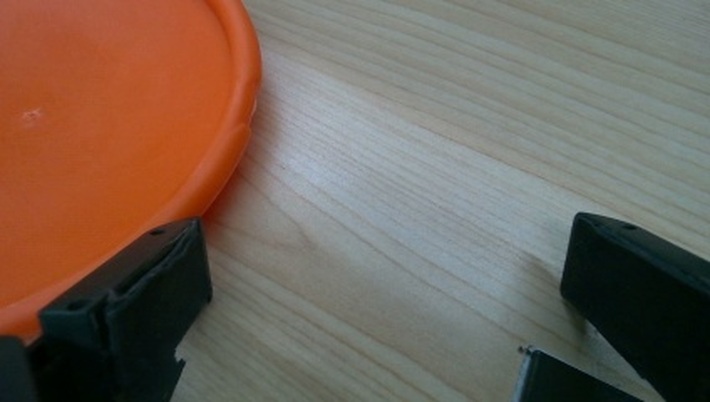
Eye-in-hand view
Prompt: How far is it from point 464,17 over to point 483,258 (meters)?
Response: Looks like 0.101 m.

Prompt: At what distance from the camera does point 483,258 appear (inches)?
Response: I'd say 4.1 in.

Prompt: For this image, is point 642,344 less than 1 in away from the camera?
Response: No.

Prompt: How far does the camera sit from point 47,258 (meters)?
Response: Point 47,258 sits about 0.091 m away.

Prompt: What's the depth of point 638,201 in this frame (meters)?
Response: Close to 0.110 m.

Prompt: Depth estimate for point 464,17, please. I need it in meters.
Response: Around 0.147 m.

